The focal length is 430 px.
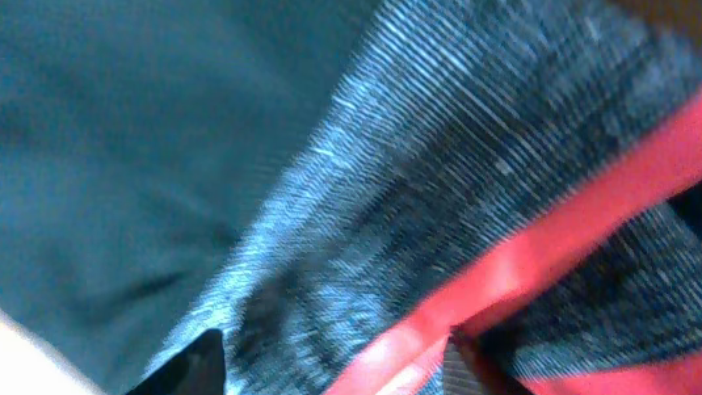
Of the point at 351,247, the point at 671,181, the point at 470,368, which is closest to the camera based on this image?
the point at 470,368

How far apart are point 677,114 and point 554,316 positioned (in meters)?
0.057

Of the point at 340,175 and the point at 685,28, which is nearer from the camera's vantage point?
the point at 685,28

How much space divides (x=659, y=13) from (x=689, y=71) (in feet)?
0.050

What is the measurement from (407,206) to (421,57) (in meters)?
0.040

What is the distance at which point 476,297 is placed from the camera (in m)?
0.118

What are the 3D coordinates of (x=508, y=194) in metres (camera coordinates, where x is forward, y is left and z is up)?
(0.112, -0.041, 0.001)

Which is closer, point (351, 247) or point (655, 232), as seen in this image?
point (655, 232)

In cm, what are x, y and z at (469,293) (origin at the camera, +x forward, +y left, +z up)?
(11.9, -3.3, -2.7)

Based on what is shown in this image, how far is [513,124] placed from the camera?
108 millimetres

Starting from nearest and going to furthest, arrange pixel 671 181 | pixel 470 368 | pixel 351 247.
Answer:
pixel 470 368 → pixel 671 181 → pixel 351 247

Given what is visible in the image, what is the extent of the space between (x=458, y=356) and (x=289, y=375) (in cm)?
7.2

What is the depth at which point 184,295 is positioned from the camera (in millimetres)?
154

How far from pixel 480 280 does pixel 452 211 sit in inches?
0.80

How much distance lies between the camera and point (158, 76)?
139 mm

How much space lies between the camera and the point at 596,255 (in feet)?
0.355

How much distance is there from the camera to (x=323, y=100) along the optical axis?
0.409 feet

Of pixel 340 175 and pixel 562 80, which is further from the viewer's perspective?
pixel 340 175

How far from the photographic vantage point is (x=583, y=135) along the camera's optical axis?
4.14 inches

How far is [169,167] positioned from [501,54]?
0.365 ft

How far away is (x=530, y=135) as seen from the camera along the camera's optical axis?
10.7cm

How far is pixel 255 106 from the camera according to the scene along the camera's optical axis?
13.2 centimetres

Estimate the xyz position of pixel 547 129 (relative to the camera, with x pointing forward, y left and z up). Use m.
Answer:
(0.106, -0.048, 0.017)
